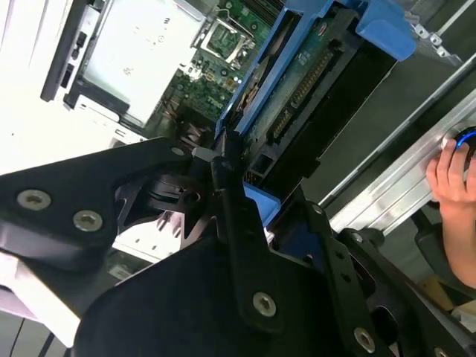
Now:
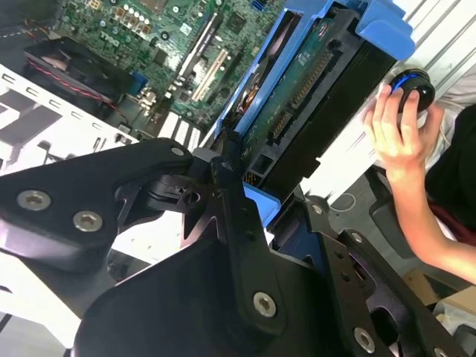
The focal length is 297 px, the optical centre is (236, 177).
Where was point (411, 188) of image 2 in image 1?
[464, 225]
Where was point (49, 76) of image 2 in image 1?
hidden
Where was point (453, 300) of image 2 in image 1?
[468, 308]
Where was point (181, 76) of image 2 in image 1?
hidden
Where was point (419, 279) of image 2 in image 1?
[434, 286]
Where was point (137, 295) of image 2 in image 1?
on the gripper
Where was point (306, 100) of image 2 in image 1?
moved
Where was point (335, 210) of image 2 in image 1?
hidden
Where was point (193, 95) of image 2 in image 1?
hidden
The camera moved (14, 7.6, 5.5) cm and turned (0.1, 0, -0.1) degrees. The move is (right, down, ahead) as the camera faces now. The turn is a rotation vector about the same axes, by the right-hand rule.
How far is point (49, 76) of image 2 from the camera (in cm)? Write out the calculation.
Match in image 1: hidden, so can't triangulate
Depth ≈ 28.9 cm
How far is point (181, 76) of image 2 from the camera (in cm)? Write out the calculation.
Match in image 1: hidden, so can't triangulate
Depth ≈ 36.5 cm
